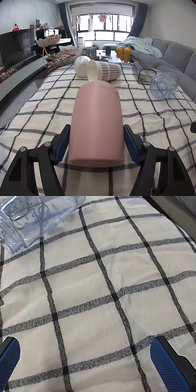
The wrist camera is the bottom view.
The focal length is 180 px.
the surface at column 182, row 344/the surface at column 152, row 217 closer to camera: the surface at column 182, row 344
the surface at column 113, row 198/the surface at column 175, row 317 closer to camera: the surface at column 175, row 317
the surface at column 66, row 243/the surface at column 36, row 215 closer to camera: the surface at column 36, row 215
